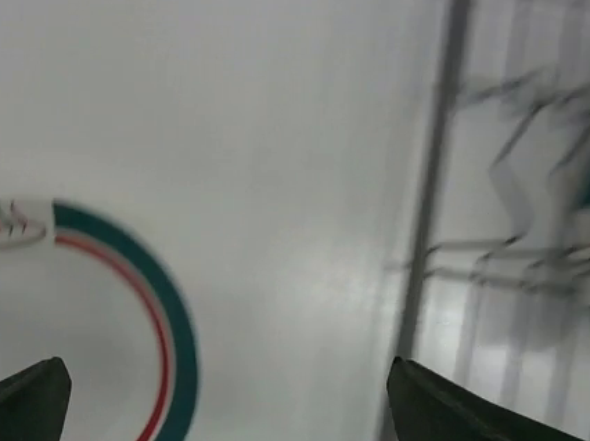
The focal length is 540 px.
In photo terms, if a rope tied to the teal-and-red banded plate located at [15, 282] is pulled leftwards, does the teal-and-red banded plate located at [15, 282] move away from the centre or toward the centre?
away from the centre
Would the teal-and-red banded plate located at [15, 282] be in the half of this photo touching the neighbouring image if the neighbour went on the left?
yes
